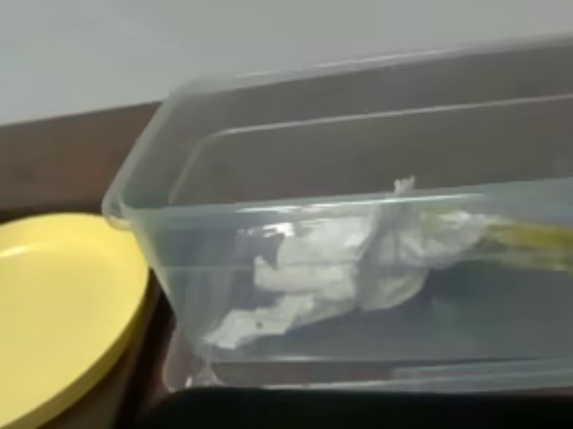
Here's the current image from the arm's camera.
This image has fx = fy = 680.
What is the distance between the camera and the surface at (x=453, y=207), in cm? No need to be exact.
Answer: 26 cm
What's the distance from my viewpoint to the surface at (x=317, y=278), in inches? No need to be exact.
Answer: 12 in
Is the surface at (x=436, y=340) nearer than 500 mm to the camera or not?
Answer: yes
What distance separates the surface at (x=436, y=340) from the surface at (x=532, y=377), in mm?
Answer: 43 mm
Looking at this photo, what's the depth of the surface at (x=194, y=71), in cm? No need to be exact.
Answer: 62 cm
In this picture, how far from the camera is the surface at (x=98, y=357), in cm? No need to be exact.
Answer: 34 cm
